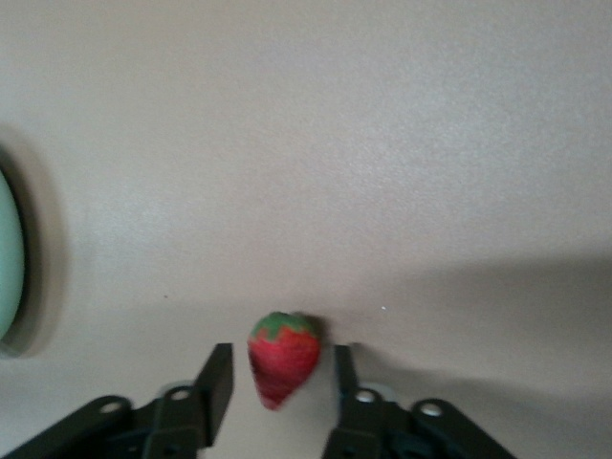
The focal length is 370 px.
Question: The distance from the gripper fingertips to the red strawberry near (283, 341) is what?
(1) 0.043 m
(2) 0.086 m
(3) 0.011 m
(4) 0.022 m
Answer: 4

